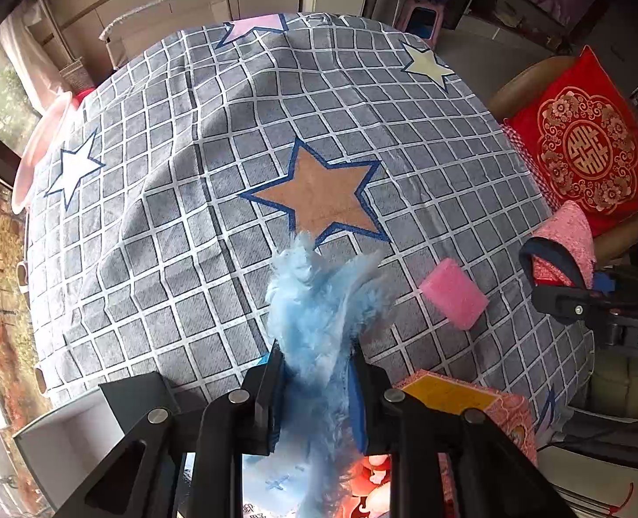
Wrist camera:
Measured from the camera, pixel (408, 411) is 2.6 inches away.
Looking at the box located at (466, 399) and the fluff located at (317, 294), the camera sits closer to the fluff.
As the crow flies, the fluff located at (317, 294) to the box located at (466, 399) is 5.1 inches.
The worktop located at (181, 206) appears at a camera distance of 10.5 inches.
